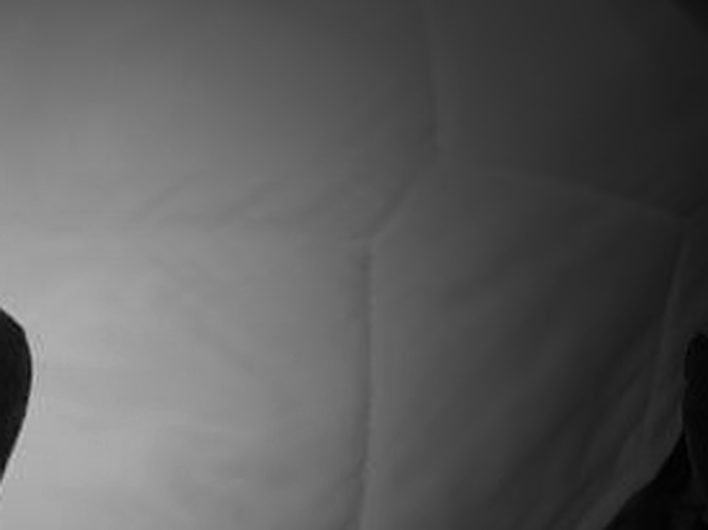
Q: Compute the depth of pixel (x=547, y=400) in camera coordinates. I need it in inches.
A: Somewhere near 12.5 inches.
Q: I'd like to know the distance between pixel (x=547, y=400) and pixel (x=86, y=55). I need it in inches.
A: That's roughly 6.8 inches.
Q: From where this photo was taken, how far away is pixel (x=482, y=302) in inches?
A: The camera is 11.9 inches from pixel (x=482, y=302).
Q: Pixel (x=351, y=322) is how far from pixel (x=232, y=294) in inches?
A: I'd say 1.3 inches.
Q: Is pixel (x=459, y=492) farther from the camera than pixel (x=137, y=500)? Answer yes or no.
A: yes
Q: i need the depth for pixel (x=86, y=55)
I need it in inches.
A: Its depth is about 12.4 inches.
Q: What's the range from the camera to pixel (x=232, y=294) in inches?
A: About 11.0 inches from the camera.
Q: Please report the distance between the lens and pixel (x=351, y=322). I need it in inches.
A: The camera is 11.2 inches from pixel (x=351, y=322).
